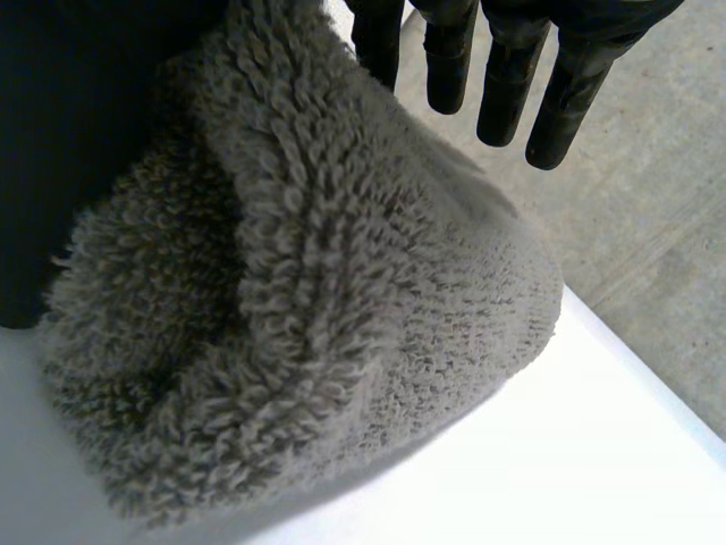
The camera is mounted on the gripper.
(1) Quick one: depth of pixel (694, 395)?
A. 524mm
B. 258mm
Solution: A
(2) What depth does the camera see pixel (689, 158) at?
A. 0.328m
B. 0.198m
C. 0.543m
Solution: C
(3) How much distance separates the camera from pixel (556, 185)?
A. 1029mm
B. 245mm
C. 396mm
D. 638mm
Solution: D
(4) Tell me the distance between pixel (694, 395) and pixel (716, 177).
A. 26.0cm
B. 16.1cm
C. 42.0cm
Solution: A
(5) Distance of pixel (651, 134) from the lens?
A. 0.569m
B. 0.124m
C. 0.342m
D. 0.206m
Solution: A
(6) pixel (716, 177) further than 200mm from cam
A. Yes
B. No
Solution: A
